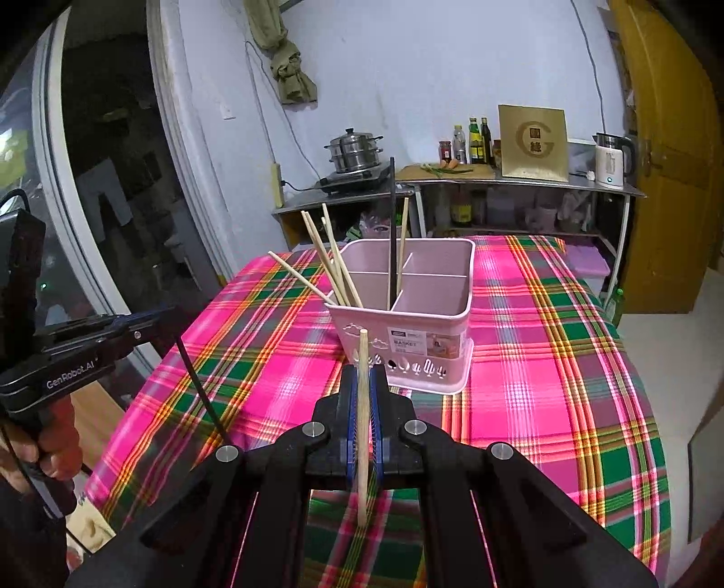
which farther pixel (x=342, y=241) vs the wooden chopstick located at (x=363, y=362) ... pixel (x=342, y=241)
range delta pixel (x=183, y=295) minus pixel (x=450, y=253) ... 206.9 centimetres
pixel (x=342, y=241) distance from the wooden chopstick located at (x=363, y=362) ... 140.7 centimetres
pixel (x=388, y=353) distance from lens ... 29.0 centimetres
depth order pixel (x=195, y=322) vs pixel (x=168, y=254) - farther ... pixel (x=168, y=254)
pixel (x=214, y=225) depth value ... 112.2 centimetres
